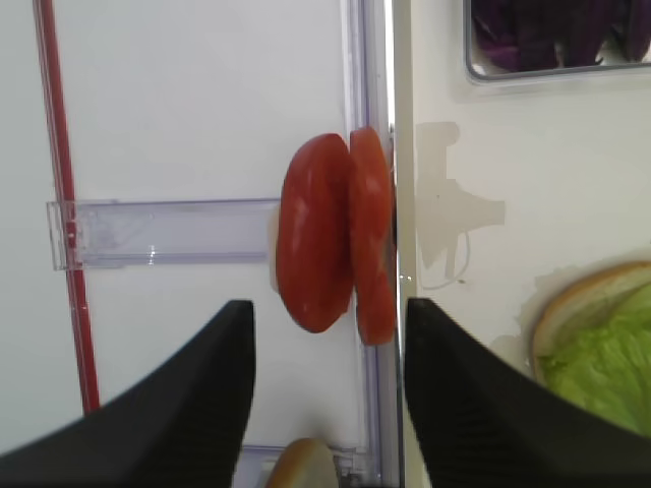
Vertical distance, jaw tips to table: 5.3 inches
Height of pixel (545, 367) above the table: 1.0 inches
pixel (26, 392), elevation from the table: 0.0 inches
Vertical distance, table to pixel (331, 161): 1.8 inches
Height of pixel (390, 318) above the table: 2.2 inches
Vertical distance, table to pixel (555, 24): 1.1 inches
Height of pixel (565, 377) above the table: 1.3 inches
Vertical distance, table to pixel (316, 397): 0.0 inches
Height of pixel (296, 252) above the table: 2.6 inches
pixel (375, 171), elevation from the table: 2.5 inches
